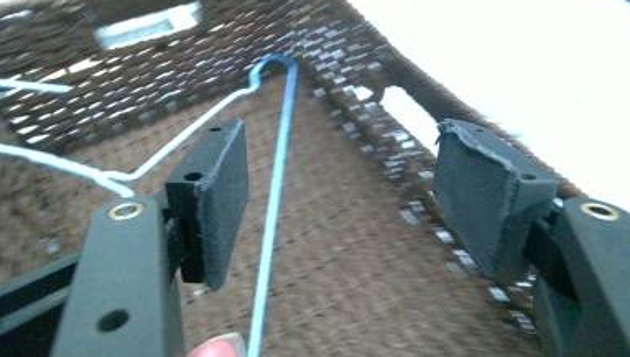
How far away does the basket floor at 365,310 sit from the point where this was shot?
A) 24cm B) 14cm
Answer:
A
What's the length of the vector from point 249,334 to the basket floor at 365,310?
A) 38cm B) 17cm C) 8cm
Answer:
C
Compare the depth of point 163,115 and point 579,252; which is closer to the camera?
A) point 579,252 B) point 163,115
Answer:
A
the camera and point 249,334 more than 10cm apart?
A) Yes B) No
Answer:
A
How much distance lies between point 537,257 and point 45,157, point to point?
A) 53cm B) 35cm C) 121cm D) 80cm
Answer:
B
